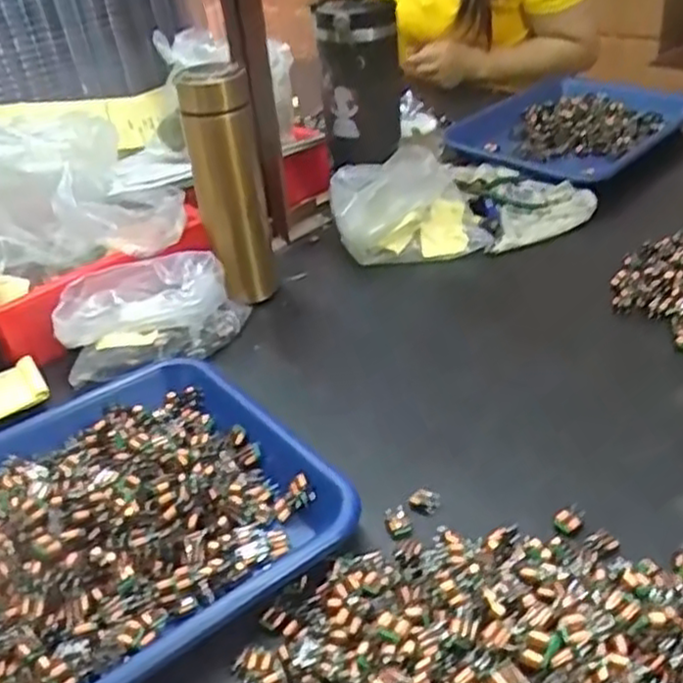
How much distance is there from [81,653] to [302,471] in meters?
0.174

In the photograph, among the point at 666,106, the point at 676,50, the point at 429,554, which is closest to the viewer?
the point at 429,554

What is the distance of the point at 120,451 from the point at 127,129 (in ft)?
1.678

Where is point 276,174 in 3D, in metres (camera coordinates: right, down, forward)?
(-0.070, -0.180, 0.784)

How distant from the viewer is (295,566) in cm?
43.2

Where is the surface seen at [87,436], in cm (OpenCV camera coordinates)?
(-19.0, 7.1, 54.6)

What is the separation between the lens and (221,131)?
2.122 ft

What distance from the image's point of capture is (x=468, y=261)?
0.778 m

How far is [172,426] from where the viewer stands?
57.6 cm

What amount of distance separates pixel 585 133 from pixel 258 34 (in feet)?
1.564

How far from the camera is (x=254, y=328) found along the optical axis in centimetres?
70.5

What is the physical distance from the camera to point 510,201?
0.847 metres

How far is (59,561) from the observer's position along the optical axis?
1.437 feet

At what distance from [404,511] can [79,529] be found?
21.0 centimetres

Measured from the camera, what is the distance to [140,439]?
542 millimetres

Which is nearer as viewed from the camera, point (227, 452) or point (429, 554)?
point (429, 554)

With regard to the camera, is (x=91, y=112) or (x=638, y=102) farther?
(x=638, y=102)

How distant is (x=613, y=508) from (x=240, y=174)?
438mm

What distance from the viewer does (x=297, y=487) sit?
49.2 centimetres

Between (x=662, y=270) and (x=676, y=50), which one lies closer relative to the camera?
(x=662, y=270)

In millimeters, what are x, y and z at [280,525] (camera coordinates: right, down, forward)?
(-41, 125, 493)

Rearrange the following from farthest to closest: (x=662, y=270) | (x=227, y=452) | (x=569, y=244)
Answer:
(x=569, y=244)
(x=662, y=270)
(x=227, y=452)

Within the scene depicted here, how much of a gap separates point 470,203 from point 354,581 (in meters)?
0.521
